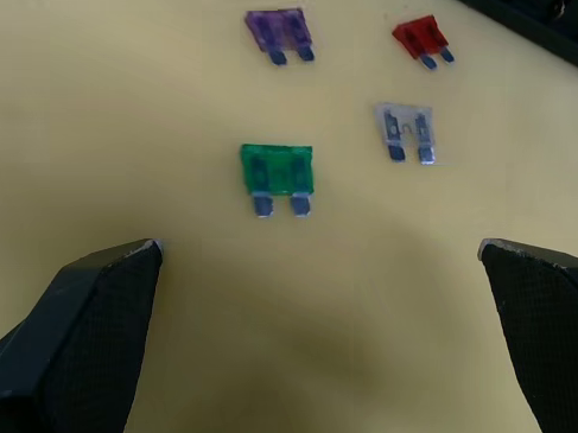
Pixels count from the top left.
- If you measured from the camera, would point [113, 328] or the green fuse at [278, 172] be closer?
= point [113, 328]
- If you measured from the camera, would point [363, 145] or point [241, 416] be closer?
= point [241, 416]
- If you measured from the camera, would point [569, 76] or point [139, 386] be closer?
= point [139, 386]
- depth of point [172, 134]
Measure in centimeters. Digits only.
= 12.0
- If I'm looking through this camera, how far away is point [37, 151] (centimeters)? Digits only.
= 10.6
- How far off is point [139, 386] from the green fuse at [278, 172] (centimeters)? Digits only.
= 6.0
